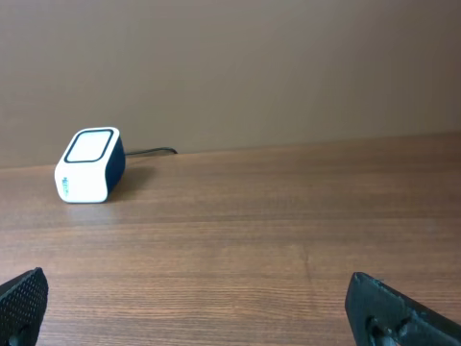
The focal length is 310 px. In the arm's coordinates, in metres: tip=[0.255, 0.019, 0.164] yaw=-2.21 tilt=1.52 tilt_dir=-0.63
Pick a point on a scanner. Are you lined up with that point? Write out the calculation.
Scanner: pixel (89, 164)
Going straight down, the gripper lands: below the picture
Gap right in the picture: about -0.186 m
Gap up in the picture: about 0.366 m
Picture right, in the arm's axes = (cos(yaw), sin(yaw)) = (cos(-2.21), sin(-2.21)) = (-0.597, -0.803)
Picture up, in the arm's axes = (-sin(yaw), cos(yaw)) = (0.803, -0.597)
Move = gap right * picture right + gap up * picture up = -0.186 * (-0.597, -0.803) + 0.366 * (0.803, -0.597) = (0.405, -0.069) m
Goal = tip + move = (0.255, 0.019) + (0.405, -0.069) = (0.660, -0.050) m
Distance to move = sqrt(0.405^2 + (-0.069)^2) = 0.411 m
Lined up (within 0.02 m)? 0.411 >= 0.02, so no
